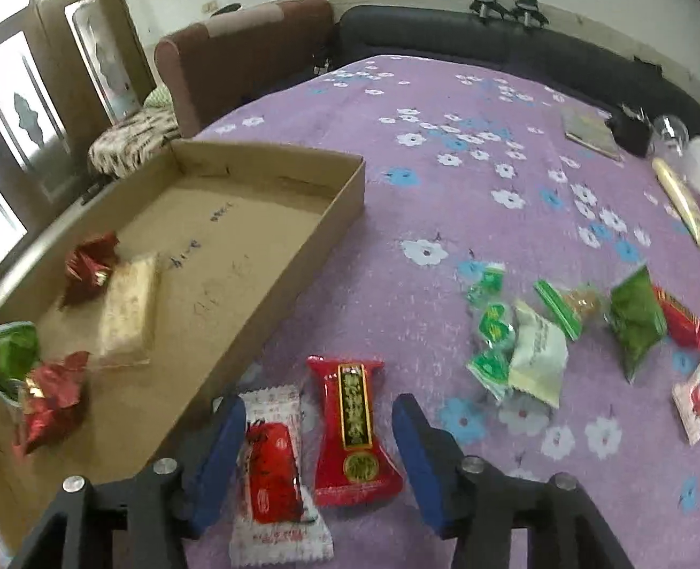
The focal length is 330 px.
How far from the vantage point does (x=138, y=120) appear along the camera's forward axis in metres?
1.86

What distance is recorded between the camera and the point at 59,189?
6.296 ft

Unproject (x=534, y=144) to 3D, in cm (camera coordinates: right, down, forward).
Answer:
(20.3, -15.5, 29.4)

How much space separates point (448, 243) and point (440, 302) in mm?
48

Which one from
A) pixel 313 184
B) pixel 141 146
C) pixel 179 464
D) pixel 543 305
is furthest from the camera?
pixel 141 146

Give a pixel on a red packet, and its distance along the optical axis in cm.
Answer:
[354, 424], 12.0 cm

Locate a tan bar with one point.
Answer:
[129, 312]

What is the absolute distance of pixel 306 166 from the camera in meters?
0.23

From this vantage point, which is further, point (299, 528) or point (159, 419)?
point (159, 419)

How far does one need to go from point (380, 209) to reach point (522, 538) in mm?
216

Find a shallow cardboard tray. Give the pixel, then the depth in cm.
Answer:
[316,231], 16.6 cm

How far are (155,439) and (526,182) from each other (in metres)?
0.32

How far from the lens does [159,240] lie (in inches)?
8.75

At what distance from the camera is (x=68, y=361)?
13.2 centimetres

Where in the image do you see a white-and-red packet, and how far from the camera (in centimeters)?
[274,472], 10.6 centimeters

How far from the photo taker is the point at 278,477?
0.10 meters

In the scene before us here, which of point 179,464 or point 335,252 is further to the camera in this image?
point 335,252

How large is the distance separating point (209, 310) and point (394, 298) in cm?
10.5

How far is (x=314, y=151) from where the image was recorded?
21.8cm

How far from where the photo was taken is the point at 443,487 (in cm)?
6.7

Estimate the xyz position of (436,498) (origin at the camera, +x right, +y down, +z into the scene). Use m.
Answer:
(0.022, 0.051, 0.066)
